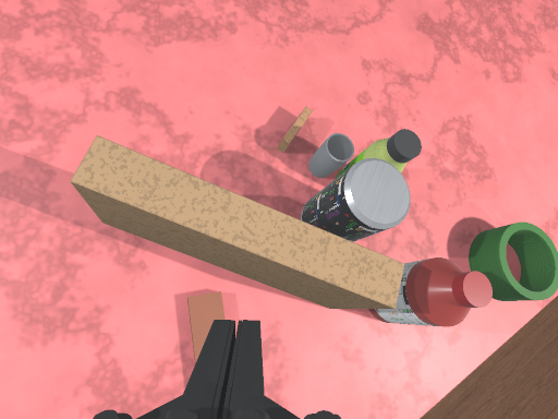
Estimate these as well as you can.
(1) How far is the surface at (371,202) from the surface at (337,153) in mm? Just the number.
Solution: 132
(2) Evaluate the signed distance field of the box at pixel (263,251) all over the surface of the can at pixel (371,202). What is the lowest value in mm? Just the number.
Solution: 23
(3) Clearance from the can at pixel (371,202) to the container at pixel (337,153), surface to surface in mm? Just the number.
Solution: 20
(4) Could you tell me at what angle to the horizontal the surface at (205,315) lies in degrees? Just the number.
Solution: 0
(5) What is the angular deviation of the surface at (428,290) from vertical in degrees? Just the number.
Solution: 35
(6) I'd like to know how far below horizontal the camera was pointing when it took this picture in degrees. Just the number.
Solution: 68
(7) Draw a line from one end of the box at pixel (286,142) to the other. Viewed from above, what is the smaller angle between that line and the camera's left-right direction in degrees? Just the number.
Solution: 58
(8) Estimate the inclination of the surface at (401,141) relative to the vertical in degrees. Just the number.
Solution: 90
